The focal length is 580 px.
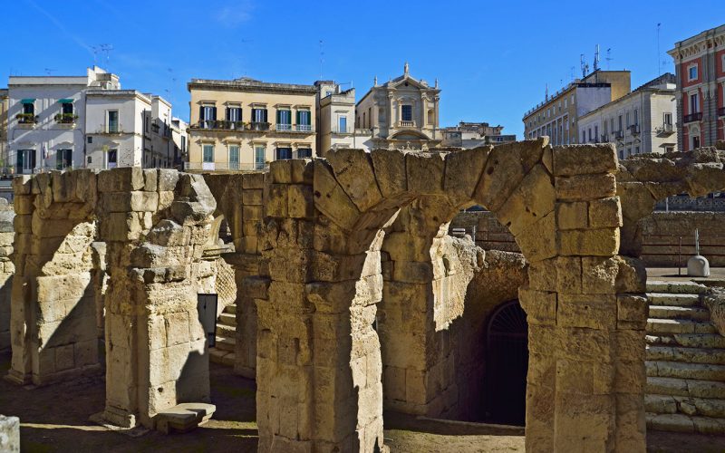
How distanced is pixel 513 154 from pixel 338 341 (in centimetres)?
312

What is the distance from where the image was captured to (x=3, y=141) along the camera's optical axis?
34062 mm

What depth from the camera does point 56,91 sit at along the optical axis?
110 feet

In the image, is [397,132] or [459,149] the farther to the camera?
[397,132]

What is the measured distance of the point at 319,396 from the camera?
7297 mm

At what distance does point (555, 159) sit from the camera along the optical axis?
5930 millimetres

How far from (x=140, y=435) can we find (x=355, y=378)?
4317 mm

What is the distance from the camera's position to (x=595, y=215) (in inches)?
226

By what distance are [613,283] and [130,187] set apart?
307 inches

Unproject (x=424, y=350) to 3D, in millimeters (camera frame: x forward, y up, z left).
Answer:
(10609, -2250, -1129)

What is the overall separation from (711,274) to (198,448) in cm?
1269

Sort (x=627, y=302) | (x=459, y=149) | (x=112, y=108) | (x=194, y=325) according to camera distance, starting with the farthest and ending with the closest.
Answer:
(x=112, y=108), (x=194, y=325), (x=459, y=149), (x=627, y=302)

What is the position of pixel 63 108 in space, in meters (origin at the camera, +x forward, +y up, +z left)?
(33.53, 6.80, 17.17)

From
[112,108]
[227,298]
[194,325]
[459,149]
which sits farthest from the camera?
[112,108]

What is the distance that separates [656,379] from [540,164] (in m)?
6.53

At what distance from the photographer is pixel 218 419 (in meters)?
10.6

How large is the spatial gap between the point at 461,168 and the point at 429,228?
13.4ft

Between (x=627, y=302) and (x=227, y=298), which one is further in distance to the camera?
(x=227, y=298)

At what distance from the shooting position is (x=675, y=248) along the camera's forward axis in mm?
17625

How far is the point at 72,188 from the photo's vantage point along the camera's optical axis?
11297mm

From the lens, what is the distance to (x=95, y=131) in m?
33.5

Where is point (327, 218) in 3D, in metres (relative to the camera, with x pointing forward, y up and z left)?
(7.32, 0.10, 0.44)
